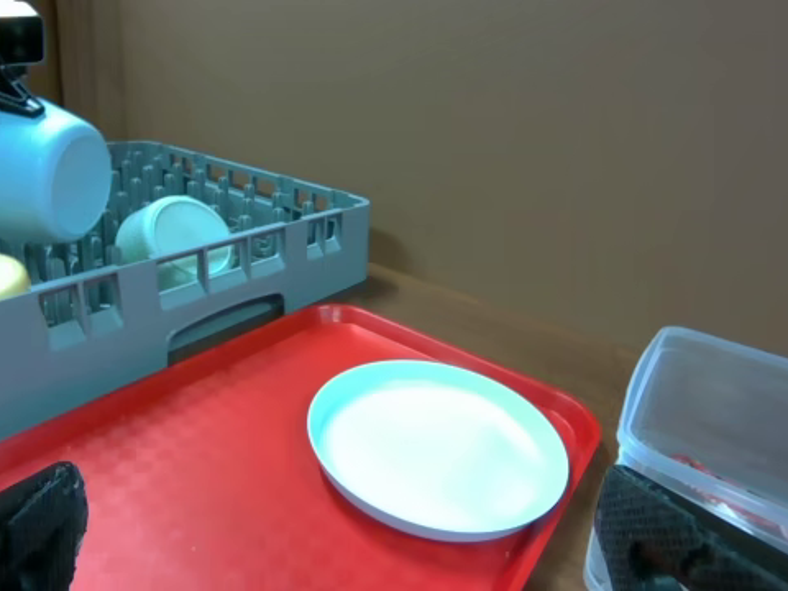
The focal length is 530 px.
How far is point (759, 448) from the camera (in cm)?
36.9
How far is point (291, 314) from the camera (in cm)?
58.3
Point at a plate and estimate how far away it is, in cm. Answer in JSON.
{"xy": [439, 450], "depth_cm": 38.9}
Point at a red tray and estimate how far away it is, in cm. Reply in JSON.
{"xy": [220, 514], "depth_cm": 32.2}
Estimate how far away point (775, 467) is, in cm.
36.7
